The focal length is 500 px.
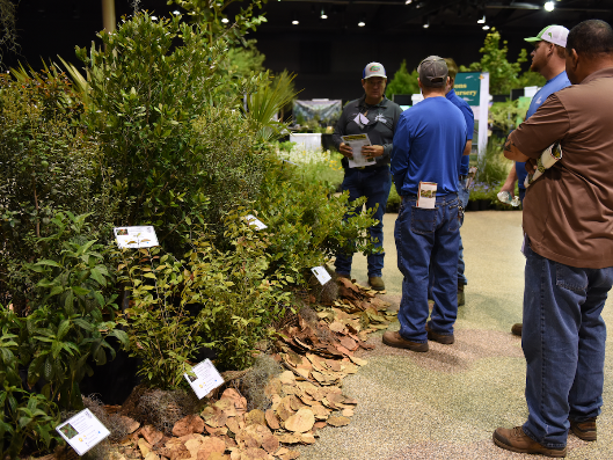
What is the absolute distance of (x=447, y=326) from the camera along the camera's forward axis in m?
3.10

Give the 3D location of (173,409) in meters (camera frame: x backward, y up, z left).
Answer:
(-1.98, -0.71, 0.53)

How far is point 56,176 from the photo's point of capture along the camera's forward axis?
2.00 m

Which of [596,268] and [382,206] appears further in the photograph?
[382,206]

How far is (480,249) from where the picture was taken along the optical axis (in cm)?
540

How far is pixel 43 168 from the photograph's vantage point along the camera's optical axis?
78.3 inches

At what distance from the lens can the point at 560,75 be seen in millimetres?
2810

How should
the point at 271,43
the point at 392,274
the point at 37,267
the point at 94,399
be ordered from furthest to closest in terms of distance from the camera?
1. the point at 271,43
2. the point at 392,274
3. the point at 94,399
4. the point at 37,267

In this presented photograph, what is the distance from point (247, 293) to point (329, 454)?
77 centimetres

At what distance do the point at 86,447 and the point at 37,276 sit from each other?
705 millimetres

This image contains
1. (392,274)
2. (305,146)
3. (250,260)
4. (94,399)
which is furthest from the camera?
(305,146)

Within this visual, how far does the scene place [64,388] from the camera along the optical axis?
169 centimetres

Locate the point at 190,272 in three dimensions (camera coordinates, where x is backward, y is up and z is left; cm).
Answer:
(-236, -20, 55)

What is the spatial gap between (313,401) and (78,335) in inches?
44.3

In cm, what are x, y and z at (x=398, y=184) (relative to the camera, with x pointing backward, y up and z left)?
(-298, 27, -54)

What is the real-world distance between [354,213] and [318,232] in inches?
20.1

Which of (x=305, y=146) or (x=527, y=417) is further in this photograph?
(x=305, y=146)

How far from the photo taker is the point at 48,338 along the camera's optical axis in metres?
1.54

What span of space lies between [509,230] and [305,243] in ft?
13.9

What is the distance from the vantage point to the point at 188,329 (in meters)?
2.26

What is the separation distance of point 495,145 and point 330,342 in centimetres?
746

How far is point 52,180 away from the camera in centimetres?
199
